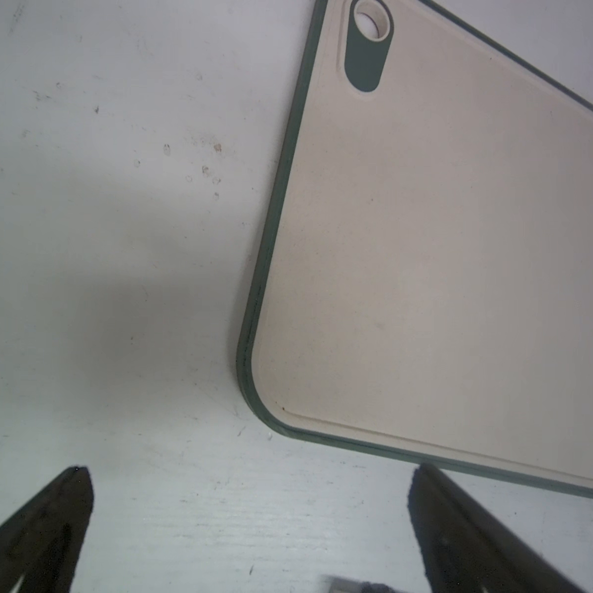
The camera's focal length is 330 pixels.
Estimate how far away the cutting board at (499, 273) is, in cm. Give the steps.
Physical size ≈ 28.8 cm
Edges: (461, 469), (540, 72)
Size in the image = √((540 − 461)² + (469 − 72)²) = 405 px
Depth = focal length × physical size ÷ size in the image = 330 × 28.8 ÷ 405 = 23.5 cm
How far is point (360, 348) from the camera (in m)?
0.189
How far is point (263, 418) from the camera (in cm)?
16.7
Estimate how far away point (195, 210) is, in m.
0.174
